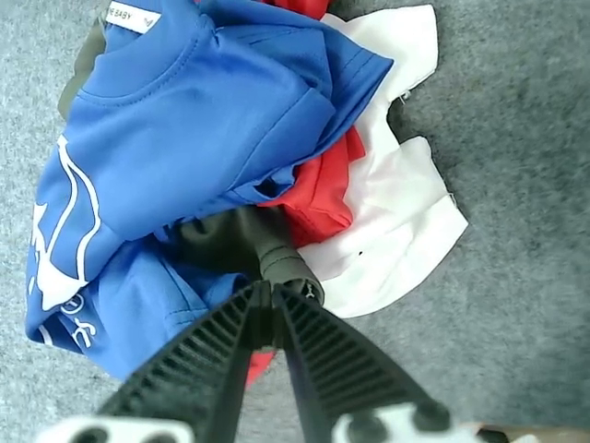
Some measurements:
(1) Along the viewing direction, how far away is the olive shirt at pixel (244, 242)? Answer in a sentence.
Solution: The camera is separated from the olive shirt at pixel (244, 242) by 22.2 cm.
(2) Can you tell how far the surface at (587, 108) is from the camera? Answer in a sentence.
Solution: Relative to the camera, the surface at (587, 108) sits at a depth of 22.7 cm.
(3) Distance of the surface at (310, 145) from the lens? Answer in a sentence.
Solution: The surface at (310, 145) appears at a camera distance of 18.0 cm.
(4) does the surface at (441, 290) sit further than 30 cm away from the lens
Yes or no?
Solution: no
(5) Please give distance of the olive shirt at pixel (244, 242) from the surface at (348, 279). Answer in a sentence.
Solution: distance from the olive shirt at pixel (244, 242) to the surface at (348, 279) is roughly 6.4 cm
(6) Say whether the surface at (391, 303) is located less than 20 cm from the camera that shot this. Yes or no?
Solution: no
